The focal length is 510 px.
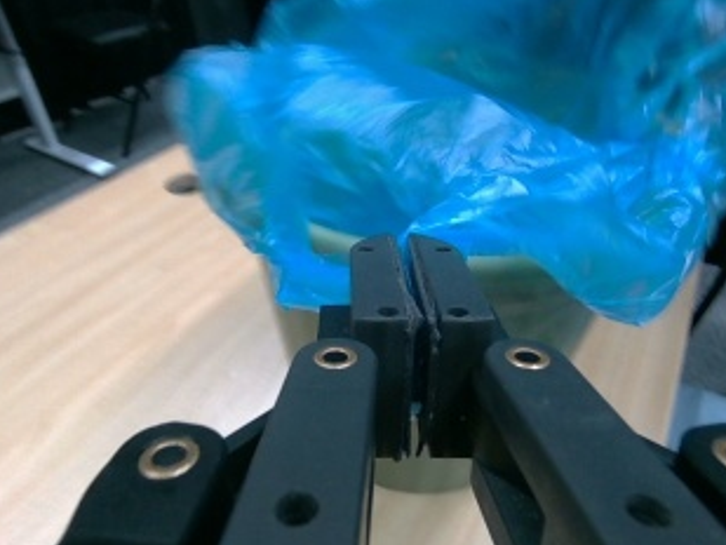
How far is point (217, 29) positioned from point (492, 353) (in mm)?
1646

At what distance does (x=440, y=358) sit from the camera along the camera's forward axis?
0.083 m

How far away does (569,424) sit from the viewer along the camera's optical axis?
61 mm

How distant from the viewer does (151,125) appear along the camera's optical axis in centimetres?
217.0

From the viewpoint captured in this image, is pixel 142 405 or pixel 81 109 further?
pixel 81 109

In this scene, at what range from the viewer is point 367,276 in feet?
0.314

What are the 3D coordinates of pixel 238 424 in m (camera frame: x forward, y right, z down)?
(0.340, -0.084, 0.102)

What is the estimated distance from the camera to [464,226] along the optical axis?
0.511 feet

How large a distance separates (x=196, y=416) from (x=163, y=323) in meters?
0.101

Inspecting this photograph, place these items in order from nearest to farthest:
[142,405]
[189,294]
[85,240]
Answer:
1. [142,405]
2. [189,294]
3. [85,240]

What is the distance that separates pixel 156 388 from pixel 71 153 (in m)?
1.900

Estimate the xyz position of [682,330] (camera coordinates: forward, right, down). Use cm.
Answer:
(41.4, 26.0, 4.7)

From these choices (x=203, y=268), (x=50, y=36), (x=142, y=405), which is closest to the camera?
(x=142, y=405)

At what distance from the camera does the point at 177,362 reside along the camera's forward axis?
0.379 meters

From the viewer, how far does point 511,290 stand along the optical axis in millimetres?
185

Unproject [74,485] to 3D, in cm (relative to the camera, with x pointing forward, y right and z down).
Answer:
(30.5, -17.6, 12.9)

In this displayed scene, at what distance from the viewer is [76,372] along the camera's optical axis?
37.1cm

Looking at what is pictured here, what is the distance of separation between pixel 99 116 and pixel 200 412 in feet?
7.636

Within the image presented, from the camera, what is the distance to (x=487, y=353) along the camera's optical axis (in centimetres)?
7.7

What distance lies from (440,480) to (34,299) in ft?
1.205

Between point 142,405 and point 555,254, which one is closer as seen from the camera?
point 555,254

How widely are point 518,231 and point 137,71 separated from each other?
96.79 inches

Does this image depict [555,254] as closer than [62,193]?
Yes
